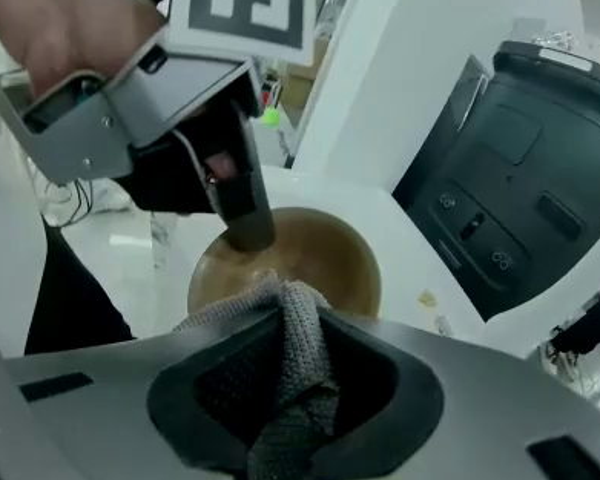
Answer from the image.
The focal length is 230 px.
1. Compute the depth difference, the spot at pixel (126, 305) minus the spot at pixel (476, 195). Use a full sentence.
The spot at pixel (126, 305) is more remote from the camera than the spot at pixel (476, 195) by 362 mm.
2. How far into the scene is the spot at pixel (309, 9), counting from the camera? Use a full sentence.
From where the picture was taken, the spot at pixel (309, 9) is about 71 mm away.
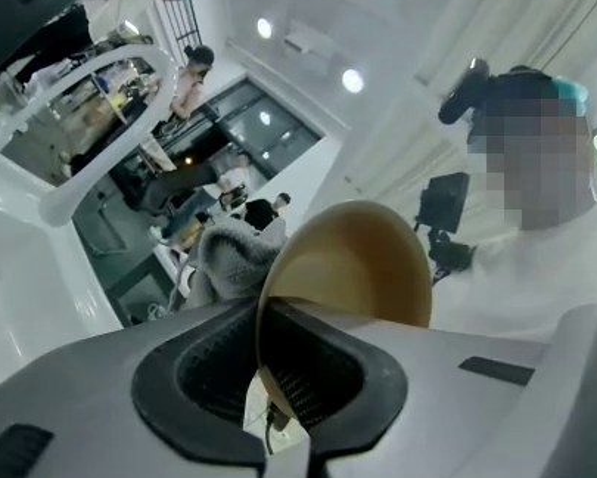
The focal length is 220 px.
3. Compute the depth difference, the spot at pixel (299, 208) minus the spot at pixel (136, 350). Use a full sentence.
The spot at pixel (299, 208) is more remote from the camera than the spot at pixel (136, 350) by 4417 mm.
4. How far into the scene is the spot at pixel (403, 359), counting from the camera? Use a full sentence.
From where the picture was taken, the spot at pixel (403, 359) is about 67 mm away.
